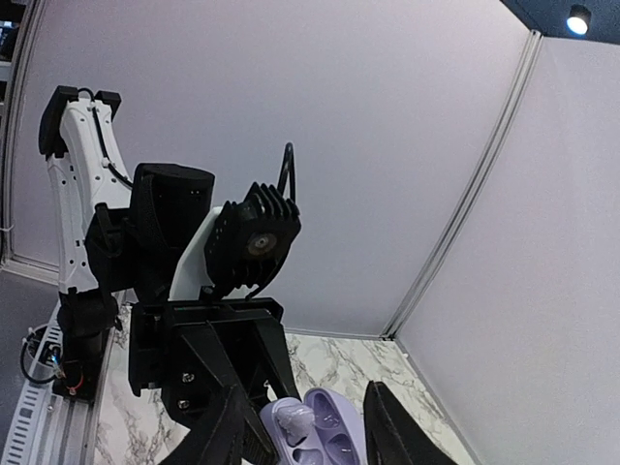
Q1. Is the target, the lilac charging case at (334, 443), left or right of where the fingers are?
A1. Right

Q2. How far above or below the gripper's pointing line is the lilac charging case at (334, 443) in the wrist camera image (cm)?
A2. 5.6cm down

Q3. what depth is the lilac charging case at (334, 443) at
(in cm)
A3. 13.0cm

